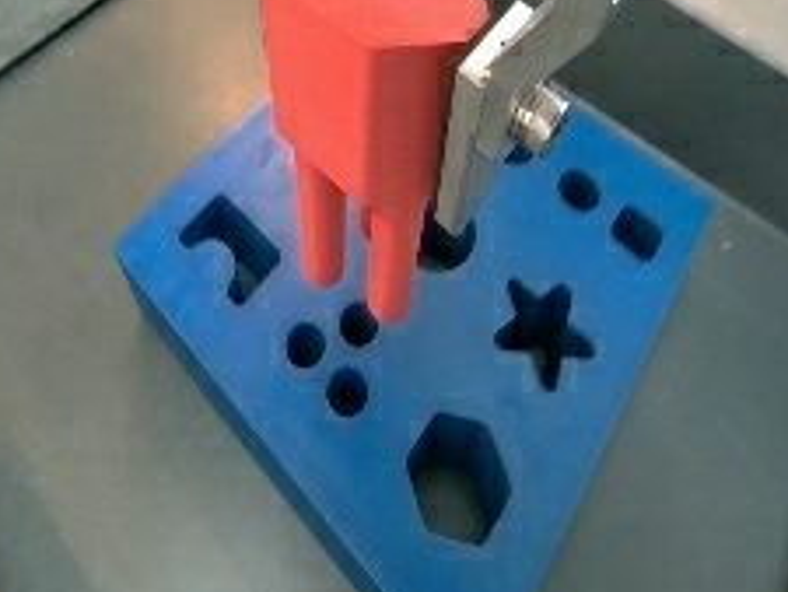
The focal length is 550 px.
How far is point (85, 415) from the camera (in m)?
0.293
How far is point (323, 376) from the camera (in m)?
0.247
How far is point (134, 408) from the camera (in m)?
0.294
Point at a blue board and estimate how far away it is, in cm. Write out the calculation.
Pixel: (446, 457)
Edges: (142, 221), (606, 436)
Span in the image = sqrt((606 - 142)^2 + (436 - 221)^2) = 511 px
Actual span: about 23.7 cm
Distance from the camera = focal length * actual span / span in the image = 550 * 23.7 / 511 = 25.5 cm
